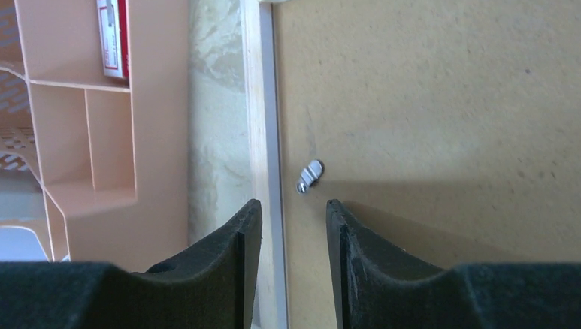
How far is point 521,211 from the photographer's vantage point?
4.22 inches

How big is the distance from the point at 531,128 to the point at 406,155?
4.4cm

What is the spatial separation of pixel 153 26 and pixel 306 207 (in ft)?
0.521

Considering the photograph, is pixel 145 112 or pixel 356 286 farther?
pixel 145 112

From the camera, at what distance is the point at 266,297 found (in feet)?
0.663

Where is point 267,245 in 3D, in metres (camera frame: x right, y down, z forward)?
(-0.014, 0.049, 0.194)

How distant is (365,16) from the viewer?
13.9 centimetres

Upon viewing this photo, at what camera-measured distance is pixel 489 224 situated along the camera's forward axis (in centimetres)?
11.4

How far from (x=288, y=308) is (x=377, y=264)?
144mm

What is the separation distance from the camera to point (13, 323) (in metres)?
0.031

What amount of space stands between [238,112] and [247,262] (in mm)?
127

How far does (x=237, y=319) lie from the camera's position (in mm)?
87

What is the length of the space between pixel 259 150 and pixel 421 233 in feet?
0.315

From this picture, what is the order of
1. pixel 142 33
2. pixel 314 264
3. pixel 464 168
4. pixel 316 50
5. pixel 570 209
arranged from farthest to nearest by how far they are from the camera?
1. pixel 142 33
2. pixel 314 264
3. pixel 316 50
4. pixel 464 168
5. pixel 570 209

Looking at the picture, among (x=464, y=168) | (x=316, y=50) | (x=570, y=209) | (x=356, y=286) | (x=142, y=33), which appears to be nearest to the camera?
(x=356, y=286)

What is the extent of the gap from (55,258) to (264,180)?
211 mm

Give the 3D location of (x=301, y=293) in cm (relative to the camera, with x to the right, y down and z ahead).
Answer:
(0.6, 7.7, 19.1)

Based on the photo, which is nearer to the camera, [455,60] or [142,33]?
[455,60]

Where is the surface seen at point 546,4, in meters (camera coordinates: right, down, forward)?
(0.077, -0.048, 0.096)

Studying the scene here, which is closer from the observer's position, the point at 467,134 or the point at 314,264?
the point at 467,134

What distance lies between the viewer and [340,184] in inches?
6.32

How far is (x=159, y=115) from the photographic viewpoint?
24.0cm

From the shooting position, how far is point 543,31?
98 millimetres
